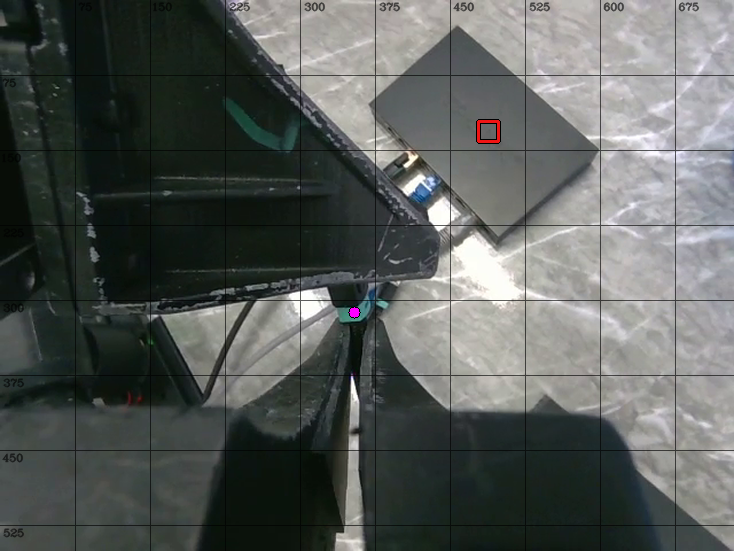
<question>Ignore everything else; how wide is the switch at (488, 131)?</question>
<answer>9.8 centimeters</answer>
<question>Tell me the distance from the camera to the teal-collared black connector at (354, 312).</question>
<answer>13.0 centimeters</answer>
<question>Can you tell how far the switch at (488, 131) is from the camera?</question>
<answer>35.3 centimeters</answer>
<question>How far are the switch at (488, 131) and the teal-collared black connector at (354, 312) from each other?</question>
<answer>27.2 centimeters</answer>
